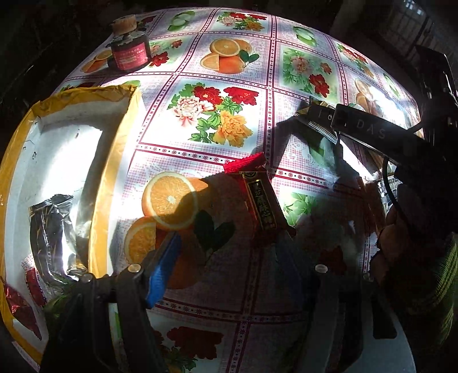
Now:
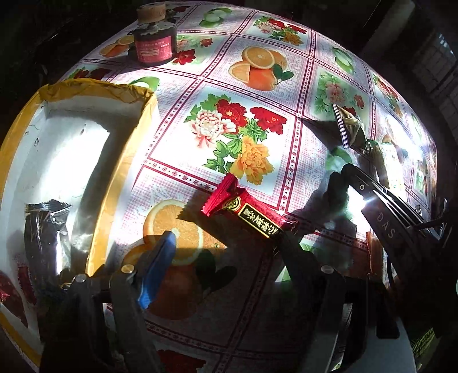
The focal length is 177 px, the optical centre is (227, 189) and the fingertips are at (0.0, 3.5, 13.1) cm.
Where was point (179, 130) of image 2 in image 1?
[164, 116]
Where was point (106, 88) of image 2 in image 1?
[94, 92]
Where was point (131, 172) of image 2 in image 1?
[125, 157]
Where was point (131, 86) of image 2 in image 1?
[116, 85]
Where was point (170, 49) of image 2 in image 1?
[145, 54]
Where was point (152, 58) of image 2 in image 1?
[131, 65]
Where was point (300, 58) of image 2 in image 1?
[264, 41]
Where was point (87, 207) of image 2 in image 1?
[88, 196]
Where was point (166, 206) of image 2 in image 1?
[160, 178]
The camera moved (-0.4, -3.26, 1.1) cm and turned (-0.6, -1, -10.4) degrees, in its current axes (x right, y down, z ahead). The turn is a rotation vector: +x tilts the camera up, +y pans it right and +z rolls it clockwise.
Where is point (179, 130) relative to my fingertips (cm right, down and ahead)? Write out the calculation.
Same point in image 1: (164, 116)
Lens distortion: too large to triangulate
Depth ≈ 15.0 cm
Right of the camera ≈ -4.3 cm
Down from the camera ≈ -5.3 cm
Offset = (right, down, depth) - fingertips = (-4.3, -5.3, 15.0) - (0.0, 3.5, 13.1) = (-4.3, -8.8, 1.9) cm
Would the fingertips close on that exact spot? no
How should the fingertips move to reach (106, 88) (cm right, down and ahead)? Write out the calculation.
Same point in image 1: (94, 92)
Lens distortion: too large to triangulate
Depth ≈ 11.5 cm
Right of the camera ≈ -11.3 cm
Down from the camera ≈ -9.4 cm
Offset = (right, down, depth) - fingertips = (-11.3, -9.4, 11.5) - (0.0, 3.5, 13.1) = (-11.3, -12.9, -1.6) cm
Would the fingertips close on that exact spot? no
